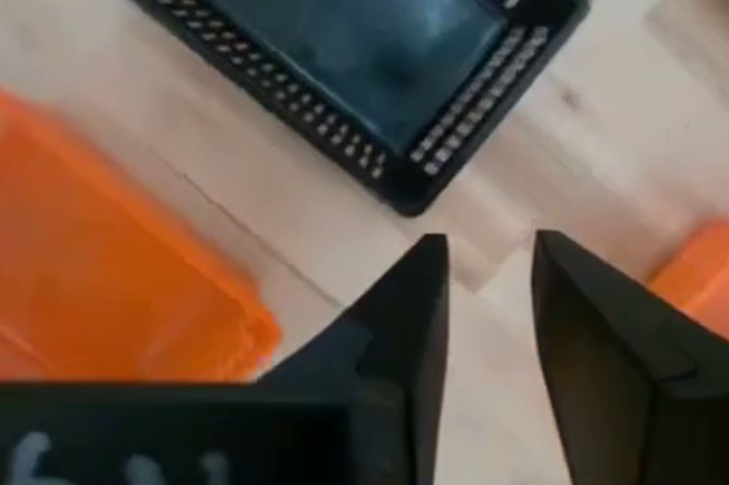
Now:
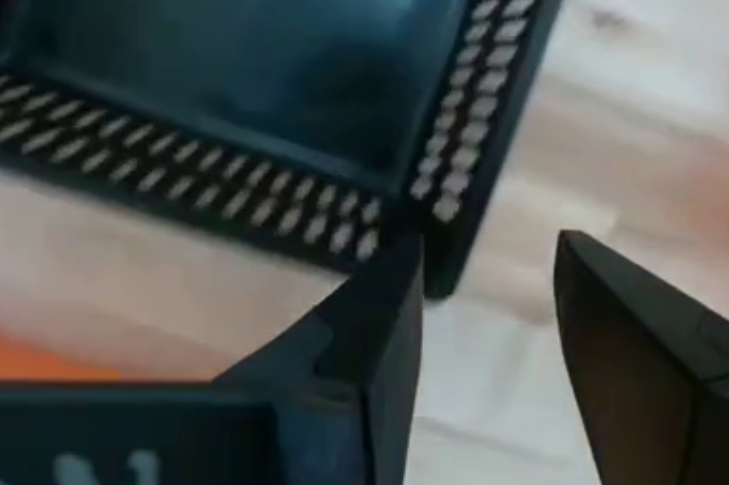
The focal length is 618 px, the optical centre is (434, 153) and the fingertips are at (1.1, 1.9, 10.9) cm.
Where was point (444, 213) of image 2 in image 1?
[430, 171]
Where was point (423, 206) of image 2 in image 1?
[417, 166]
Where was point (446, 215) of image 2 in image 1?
[431, 172]
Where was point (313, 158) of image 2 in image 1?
[353, 111]
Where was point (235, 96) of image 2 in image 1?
[318, 55]
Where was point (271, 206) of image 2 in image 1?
[326, 128]
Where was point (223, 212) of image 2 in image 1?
[301, 119]
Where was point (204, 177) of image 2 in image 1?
[291, 97]
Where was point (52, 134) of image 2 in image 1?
[211, 35]
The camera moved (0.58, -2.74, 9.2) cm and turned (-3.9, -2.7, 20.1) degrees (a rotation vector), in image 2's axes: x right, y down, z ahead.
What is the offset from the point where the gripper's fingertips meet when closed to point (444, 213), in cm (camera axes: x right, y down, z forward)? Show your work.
Same point in image 1: (430, 171)
Lens distortion: small
With the camera's turn undone = (430, 171) rotated by (3.9, 2.7, -20.1) degrees = (458, 125)
Parallax in y = 125 − 213 = -88 px
Pixels from centre = 125 − 153 = -28 px
Depth = (focal length × move down − pixels from centre × move ahead) / parallax = (618 × (-2.74) − (-28) × 9.2) / (-88) = (-1693.32 − (-257.6)) / (-88) = -1435.72 / (-88) = 16.3 cm
Right of the camera = (x − centre x) × depth / focal length = (444 − 434) × 16.3 / 618 = 0.3 cm
Down from the camera = (y − centre y) × depth / focal length = (213 − 153) × 16.3 / 618 = 1.6 cm
From the fingertips = (right, down, depth) − fingertips = (0.3, 1.6, 16.3) − (1.1, 1.9, 10.9) = (-0.8, -0.3, 5.4) cm
Between the fingers? no
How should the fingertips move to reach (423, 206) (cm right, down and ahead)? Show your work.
Same point in image 1: (417, 166)
Lens distortion: small
With the camera's turn undone = (417, 166) rotated by (3.9, 2.7, -20.1) degrees = (444, 125)
Parallax in y = 125 − 206 = -81 px
Pixels from centre = 125 − 153 = -28 px
Depth = (focal length × move down − pixels from centre × move ahead) / parallax = (618 × (-2.74) − (-28) × 9.2) / (-81) = (-1693.32 − (-257.6)) / (-81) = -1435.72 / (-81) = 17.7 cm
Right of the camera = (x − centre x) × depth / focal length = (423 − 434) × 17.7 / 618 = -0.3 cm
Down from the camera = (y − centre y) × depth / focal length = (206 − 153) × 17.7 / 618 = 1.5 cm
From the fingertips = (right, down, depth) − fingertips = (-0.3, 1.5, 17.7) − (1.1, 1.9, 10.9) = (-1.4, -0.4, 6.8) cm
Between the fingers? no
